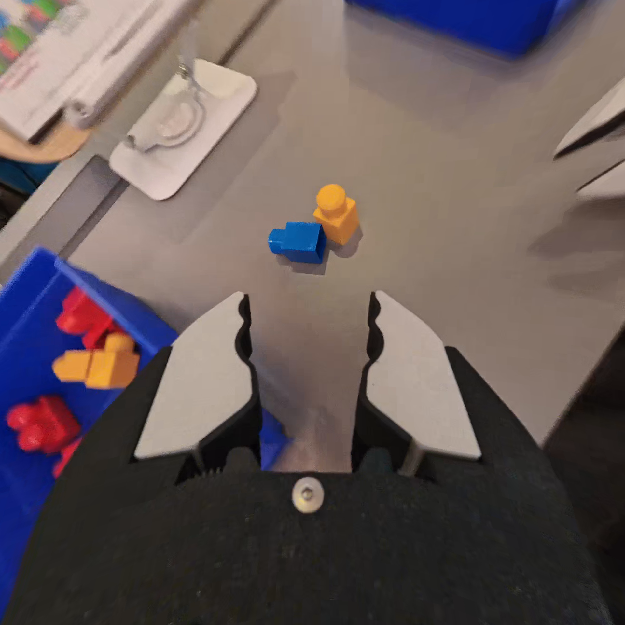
Q1. How far away from the viewer does the spot at pixel column 355, row 306 sit?
A1. About 266 millimeters

Q2. I'd like the distance from the camera to the spot at pixel column 589, row 56.
A2. About 266 millimeters

Q3. I want to know how far the spot at pixel column 295, row 114 is from the camera.
A3. About 348 millimeters

Q4. Is the separation between the spot at pixel column 312, row 211 and the camera under 100 millimeters? Reply YES or NO.
A4. NO

Q5. Determine whether the spot at pixel column 525, row 385 is positioned farther from the camera than the spot at pixel column 59, row 331. Reply YES or NO.
A5. NO

Q6. At what distance from the camera does the spot at pixel column 169, row 339 appear?
A6. About 249 millimeters

